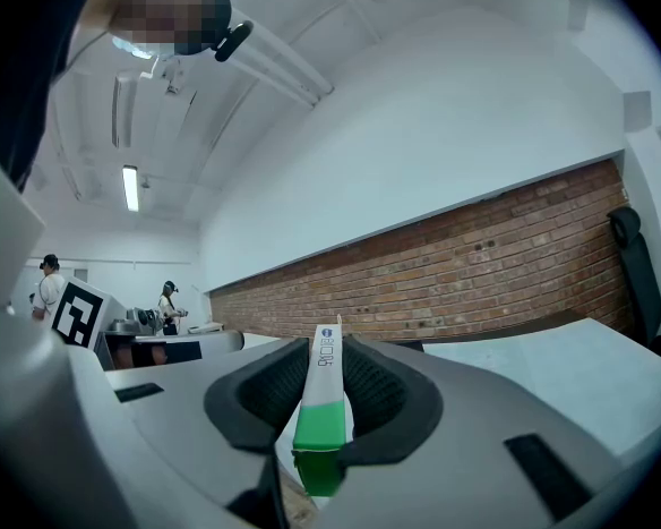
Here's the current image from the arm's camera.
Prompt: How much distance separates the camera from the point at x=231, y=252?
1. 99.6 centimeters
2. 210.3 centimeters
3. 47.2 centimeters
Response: 2

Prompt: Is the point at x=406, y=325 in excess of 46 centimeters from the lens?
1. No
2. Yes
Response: 2

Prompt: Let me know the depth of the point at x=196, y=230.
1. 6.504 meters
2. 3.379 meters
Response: 2

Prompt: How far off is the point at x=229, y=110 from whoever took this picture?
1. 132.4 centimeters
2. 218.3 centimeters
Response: 1

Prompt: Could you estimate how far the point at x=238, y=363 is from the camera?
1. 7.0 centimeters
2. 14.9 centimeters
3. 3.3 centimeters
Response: 1

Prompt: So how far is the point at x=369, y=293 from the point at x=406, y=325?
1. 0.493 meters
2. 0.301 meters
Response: 2

